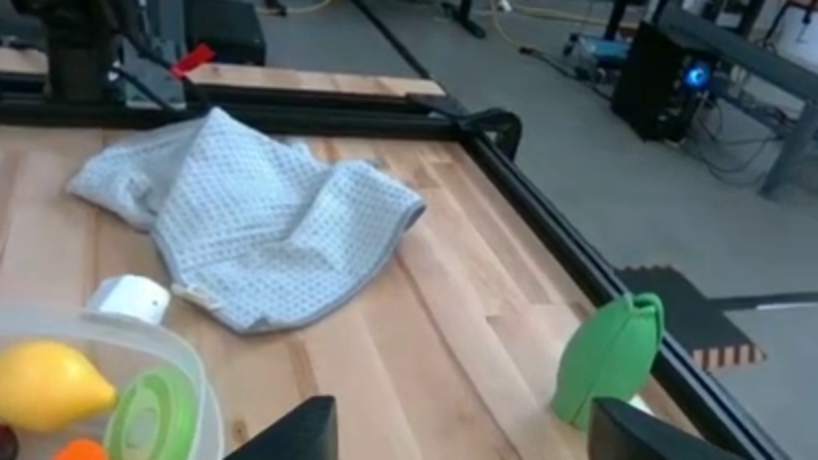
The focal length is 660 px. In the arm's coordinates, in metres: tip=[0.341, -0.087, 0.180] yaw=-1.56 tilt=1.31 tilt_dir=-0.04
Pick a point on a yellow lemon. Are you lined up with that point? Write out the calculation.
Yellow lemon: at (43, 387)
Where the gripper would land if it went straight down: below the image
Gap right in the image ≈ -0.156 m
Gap up in the image ≈ 0.143 m
Image right, in the arm's axes = (cos(yaw), sin(yaw)) = (cos(-1.56), sin(-1.56)) = (0.011, -1.000)
Image up, in the arm's axes = (-sin(yaw), cos(yaw)) = (1.000, 0.011)
Move = gap right · image right + gap up · image up = -0.156 · (0.011, -1.000) + 0.143 · (1.000, 0.011) = (0.141, 0.158) m
New position = tip + move = (0.341, -0.087) + (0.141, 0.158) = (0.482, 0.071) m
Length of the move = √(0.141² + 0.158²) = 0.212 m
Lined up (within 0.02 m)? 0.212 ≥ 0.02, so no
